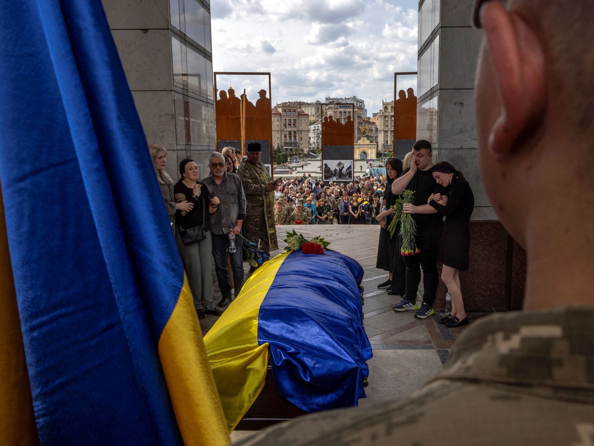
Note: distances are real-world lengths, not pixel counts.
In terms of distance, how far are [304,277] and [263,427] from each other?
4.64 ft

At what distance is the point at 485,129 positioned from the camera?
0.53 metres

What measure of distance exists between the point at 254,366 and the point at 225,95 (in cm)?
1290

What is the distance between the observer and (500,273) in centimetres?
560

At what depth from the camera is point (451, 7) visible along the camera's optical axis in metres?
5.53

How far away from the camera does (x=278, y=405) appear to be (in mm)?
3204

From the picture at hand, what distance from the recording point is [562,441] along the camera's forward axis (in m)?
0.37

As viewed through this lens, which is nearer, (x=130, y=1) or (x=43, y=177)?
(x=43, y=177)

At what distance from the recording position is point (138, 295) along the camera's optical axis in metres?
1.04

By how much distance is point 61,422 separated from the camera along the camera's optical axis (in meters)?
0.99

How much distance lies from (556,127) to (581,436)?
0.26 metres

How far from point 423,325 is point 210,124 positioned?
154 inches

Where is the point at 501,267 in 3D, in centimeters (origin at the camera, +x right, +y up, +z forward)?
(228, -49, 558)

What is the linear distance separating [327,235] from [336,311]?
7.93 metres

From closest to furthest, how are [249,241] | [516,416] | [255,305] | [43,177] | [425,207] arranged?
1. [516,416]
2. [43,177]
3. [255,305]
4. [425,207]
5. [249,241]

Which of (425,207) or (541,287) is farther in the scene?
(425,207)

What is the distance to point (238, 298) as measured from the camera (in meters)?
4.23

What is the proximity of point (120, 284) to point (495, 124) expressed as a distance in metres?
0.78

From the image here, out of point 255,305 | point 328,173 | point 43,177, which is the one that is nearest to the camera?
point 43,177

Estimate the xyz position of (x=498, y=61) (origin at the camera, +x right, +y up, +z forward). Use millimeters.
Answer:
(192, 154, 476)

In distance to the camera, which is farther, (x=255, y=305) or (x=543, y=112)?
(x=255, y=305)

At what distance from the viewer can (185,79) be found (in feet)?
19.5

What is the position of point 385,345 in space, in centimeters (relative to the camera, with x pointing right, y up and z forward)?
(87, -120, 489)
